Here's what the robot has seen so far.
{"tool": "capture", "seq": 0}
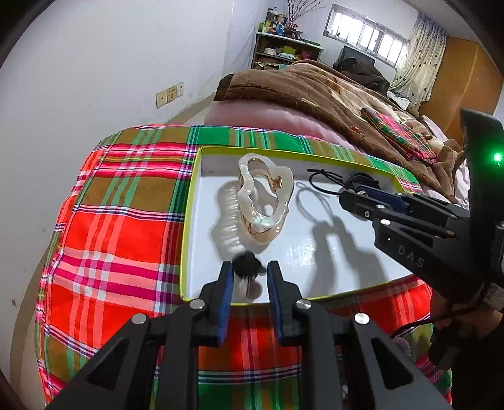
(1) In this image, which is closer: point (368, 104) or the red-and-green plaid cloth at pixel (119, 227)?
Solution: the red-and-green plaid cloth at pixel (119, 227)
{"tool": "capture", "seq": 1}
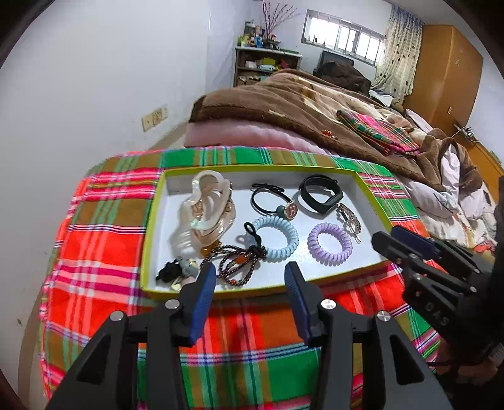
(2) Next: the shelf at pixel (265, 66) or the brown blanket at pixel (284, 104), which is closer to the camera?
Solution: the brown blanket
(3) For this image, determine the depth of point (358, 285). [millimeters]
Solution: approximately 180 mm
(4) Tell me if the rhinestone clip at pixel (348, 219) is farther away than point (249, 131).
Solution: no
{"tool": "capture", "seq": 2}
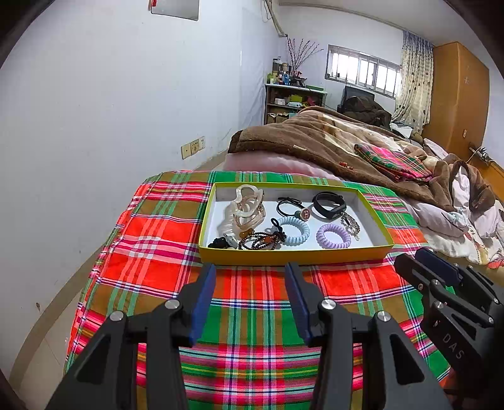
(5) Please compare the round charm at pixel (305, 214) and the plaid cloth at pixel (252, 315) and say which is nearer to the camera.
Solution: the plaid cloth
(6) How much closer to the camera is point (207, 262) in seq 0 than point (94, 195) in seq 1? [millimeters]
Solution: 68 mm
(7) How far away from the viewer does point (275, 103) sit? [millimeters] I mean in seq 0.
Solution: approximately 373 mm
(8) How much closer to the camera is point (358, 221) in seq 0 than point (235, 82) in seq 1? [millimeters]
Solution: 1673 mm
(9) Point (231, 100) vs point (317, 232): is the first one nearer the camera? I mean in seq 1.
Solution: no
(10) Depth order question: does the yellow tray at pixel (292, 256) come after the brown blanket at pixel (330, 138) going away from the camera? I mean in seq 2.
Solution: no
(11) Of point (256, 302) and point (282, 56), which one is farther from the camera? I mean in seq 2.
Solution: point (282, 56)
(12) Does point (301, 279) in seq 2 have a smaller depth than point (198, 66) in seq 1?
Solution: yes
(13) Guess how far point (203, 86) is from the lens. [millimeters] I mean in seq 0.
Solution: approximately 1162 mm
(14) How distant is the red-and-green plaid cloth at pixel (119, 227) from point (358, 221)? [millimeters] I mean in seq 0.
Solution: approximately 255 mm
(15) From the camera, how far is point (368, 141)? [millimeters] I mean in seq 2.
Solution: approximately 932 mm
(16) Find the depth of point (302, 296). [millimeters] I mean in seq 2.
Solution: approximately 84 mm
